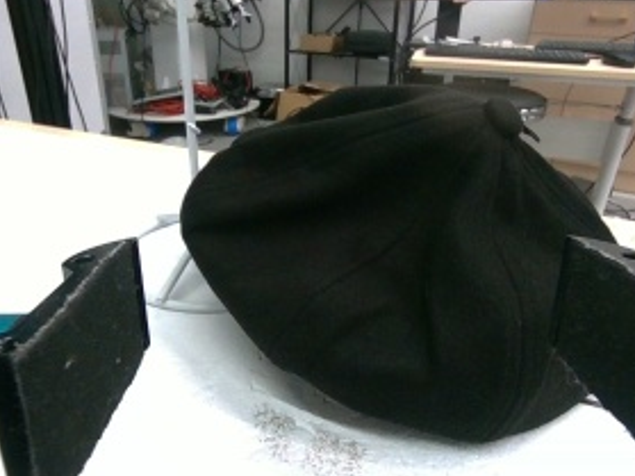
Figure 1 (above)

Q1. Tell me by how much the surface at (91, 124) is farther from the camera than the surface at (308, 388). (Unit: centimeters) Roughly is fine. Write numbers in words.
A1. two hundred twelve centimetres

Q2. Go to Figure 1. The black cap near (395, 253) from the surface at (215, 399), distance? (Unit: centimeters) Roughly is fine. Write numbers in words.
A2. ten centimetres

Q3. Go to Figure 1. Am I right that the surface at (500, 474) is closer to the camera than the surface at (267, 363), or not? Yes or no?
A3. yes

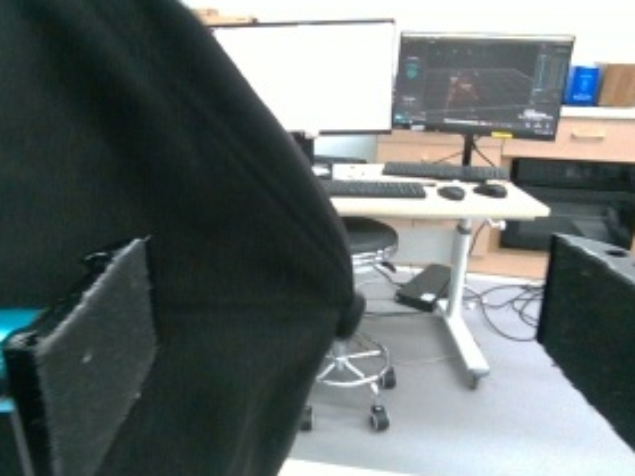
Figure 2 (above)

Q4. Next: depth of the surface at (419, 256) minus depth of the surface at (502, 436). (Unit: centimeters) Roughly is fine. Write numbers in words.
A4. fifty-six centimetres

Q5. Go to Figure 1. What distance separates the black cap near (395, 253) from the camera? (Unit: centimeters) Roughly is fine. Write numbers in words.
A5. twenty-one centimetres

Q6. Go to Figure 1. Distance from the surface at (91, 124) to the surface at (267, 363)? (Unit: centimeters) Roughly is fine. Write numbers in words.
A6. two hundred forty-three centimetres

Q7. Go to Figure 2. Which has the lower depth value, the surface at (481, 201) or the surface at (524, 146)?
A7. the surface at (481, 201)

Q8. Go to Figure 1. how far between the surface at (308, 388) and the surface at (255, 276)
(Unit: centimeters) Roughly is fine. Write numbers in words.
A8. six centimetres

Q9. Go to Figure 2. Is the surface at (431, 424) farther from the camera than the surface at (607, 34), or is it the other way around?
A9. the surface at (607, 34)

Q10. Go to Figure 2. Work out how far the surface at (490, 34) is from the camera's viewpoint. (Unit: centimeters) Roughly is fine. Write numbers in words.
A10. one hundred sixty-eight centimetres

